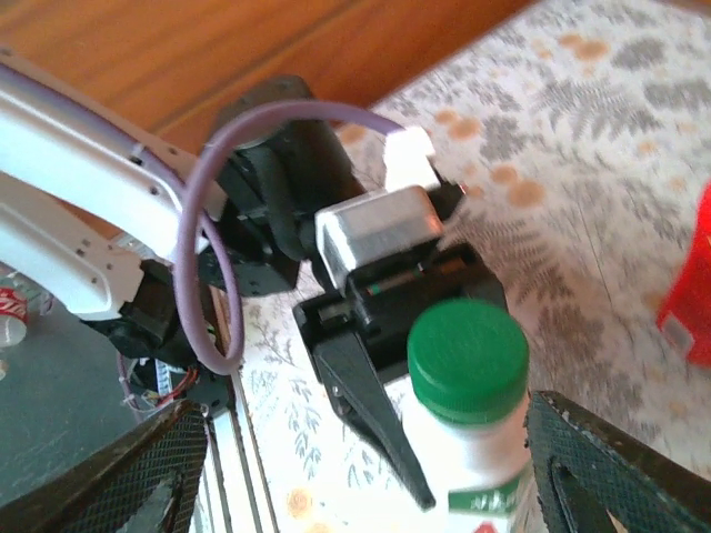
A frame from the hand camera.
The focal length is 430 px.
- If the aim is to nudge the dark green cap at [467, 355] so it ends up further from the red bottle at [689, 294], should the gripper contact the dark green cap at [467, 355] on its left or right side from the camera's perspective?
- right
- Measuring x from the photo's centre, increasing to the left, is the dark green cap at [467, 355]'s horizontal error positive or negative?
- negative
